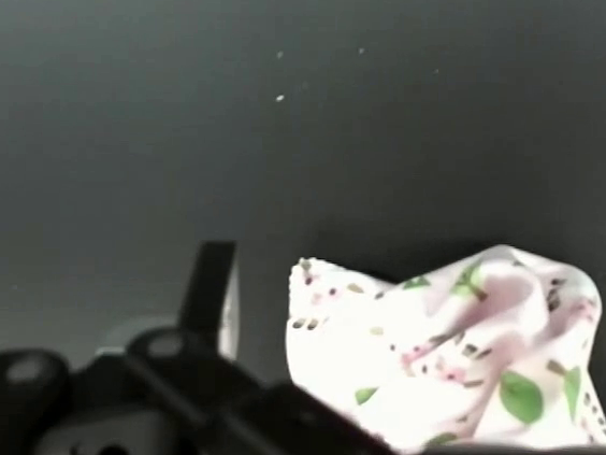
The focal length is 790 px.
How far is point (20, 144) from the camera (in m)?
0.260
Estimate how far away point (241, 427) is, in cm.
9.1
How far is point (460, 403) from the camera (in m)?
0.217
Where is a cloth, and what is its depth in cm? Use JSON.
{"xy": [442, 355], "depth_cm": 21.9}
